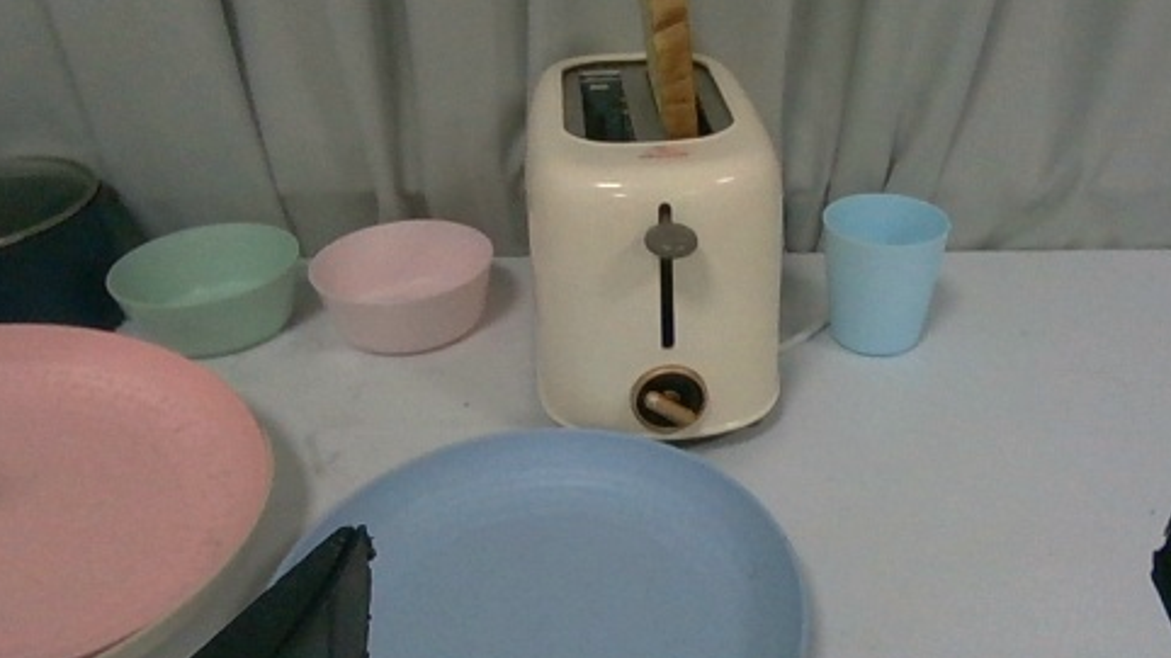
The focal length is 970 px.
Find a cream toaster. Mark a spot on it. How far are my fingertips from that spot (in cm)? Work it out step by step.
Where the fingertips would meet: pixel (723, 532), depth ≈ 10.0 cm
Cream toaster: pixel (654, 229), depth ≈ 45.5 cm
Forward = object depth - fingertip depth = 45.5 - 10.0 = 35.5 cm
Right of the fingertips ≈ -0.4 cm
Down from the fingertips ≈ -6.3 cm
Straight-line distance = √(forward² + right² + down²) = √(35.5² + (-0.4)² + (-6.3)²) = 36.1 cm
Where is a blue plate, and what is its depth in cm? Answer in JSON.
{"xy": [589, 613], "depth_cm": 42.9}
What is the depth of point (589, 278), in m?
0.474
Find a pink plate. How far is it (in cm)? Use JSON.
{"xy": [71, 474], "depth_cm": 52.0}
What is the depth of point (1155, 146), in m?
0.681
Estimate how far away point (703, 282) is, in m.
0.479
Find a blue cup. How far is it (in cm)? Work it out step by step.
Pixel: (892, 297)
Edges: (886, 195), (886, 355)
Apparent size = 355 - 195 = 160 px
Real size ≈ 10.5 cm
Distance from the camera = focal length × real size / apparent size = 970 × 10.5 / 160 = 63.7 cm
